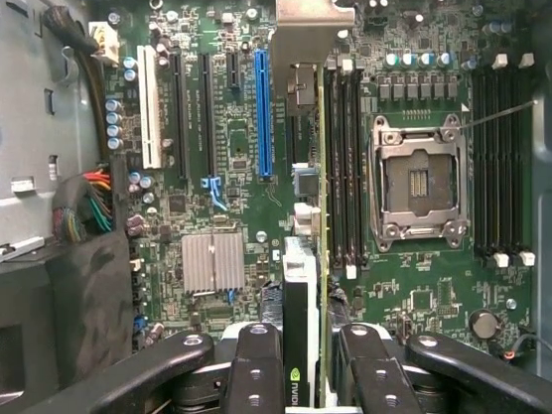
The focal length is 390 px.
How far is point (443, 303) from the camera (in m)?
0.305
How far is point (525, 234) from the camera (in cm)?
30.1
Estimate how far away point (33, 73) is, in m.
0.212
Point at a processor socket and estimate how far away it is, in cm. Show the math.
Location: (417, 175)
Opposite edges: (416, 128), (419, 238)
Size in the image = √((419 − 416)² + (238 − 128)²) = 110 px
True size ≈ 8.3 cm
Depth = focal length × true size ÷ size in the image = 390 × 8.3 ÷ 110 = 29.4 cm
